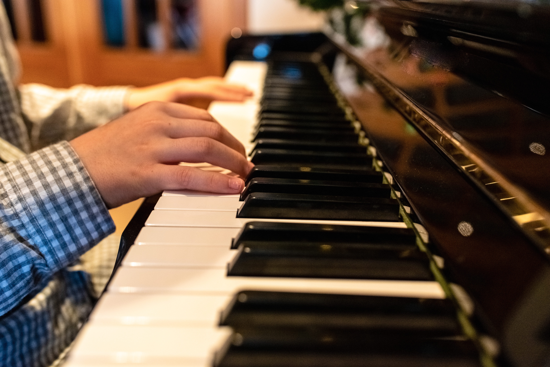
the black piano key located at (342, 312)/the surface at (89, 180) closer to camera: the black piano key located at (342, 312)
the surface at (381, 191)/the white piano key located at (257, 283) closer to camera: the white piano key located at (257, 283)
the surface at (345, 302)/the surface at (178, 189) closer to camera: the surface at (345, 302)
d(the white piano key located at (257, 283), the surface at (345, 302)): 40 millimetres
